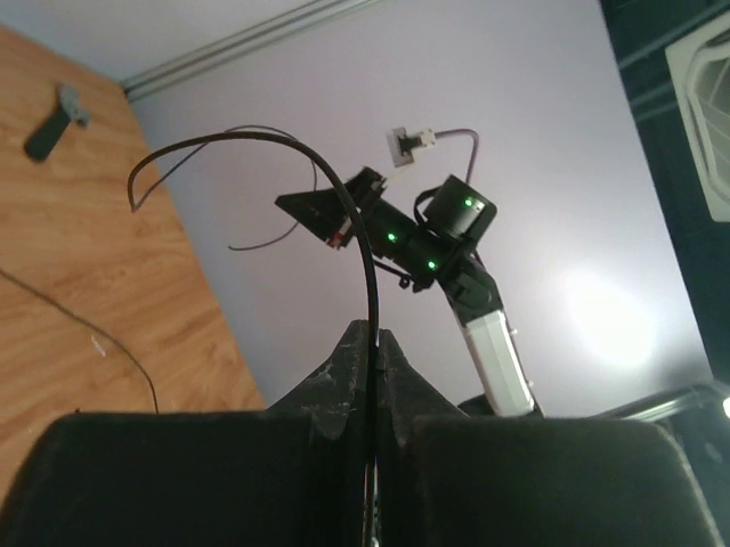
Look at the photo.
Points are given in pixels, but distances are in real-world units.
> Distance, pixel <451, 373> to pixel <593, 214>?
Around 445 mm.
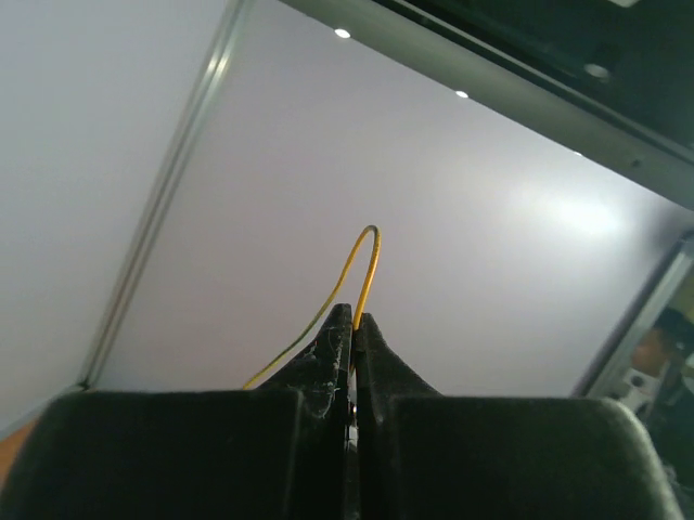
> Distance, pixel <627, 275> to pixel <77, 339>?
Around 1181 mm.
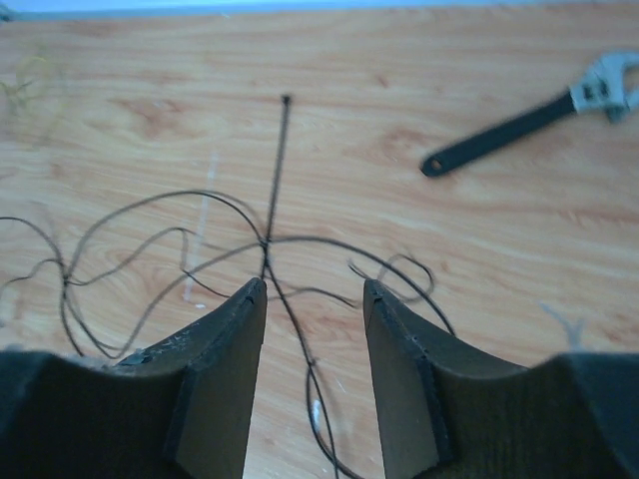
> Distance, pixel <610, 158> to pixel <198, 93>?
Around 424 mm.
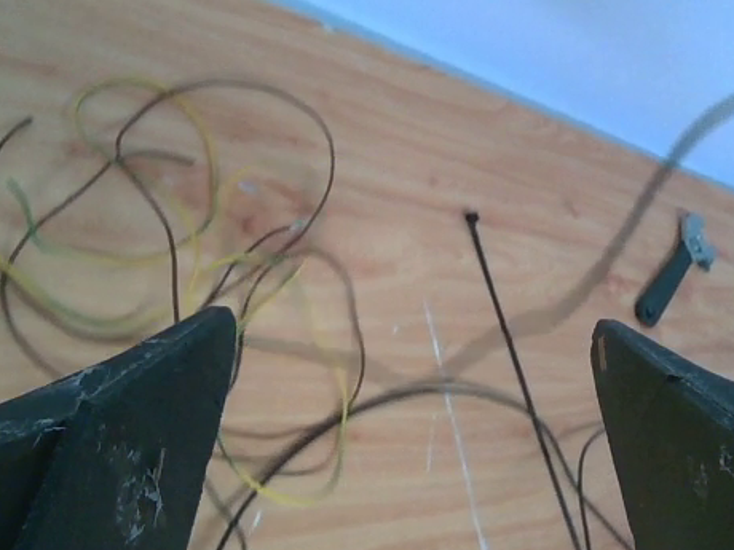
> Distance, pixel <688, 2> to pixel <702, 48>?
Around 66 mm.
